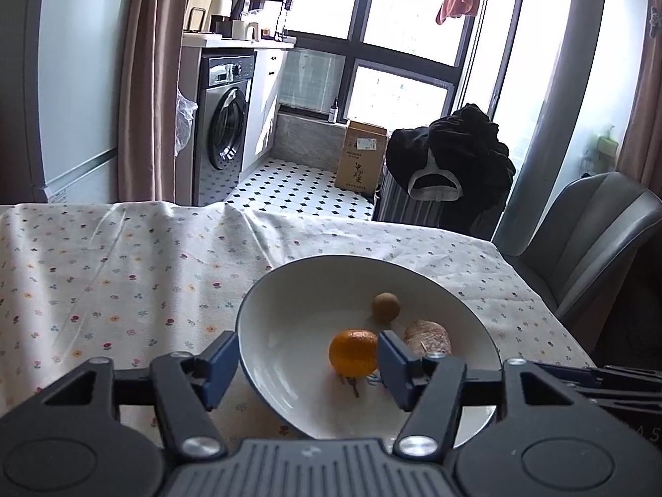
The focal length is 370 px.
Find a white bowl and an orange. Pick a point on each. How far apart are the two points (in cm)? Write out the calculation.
White bowl: pixel (292, 312), depth ≈ 29.8 cm
Orange: pixel (353, 350), depth ≈ 25.4 cm
Offset across the image ≈ 4.9 cm
Depth offset = 29.8 − 25.4 = 4.4 cm
Straight-line distance = √(offset across the image² + depth offset²) = √(4.9² + 4.4²) = 6.6 cm
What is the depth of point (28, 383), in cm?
18.9
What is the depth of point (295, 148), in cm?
274.7
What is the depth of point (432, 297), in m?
0.325
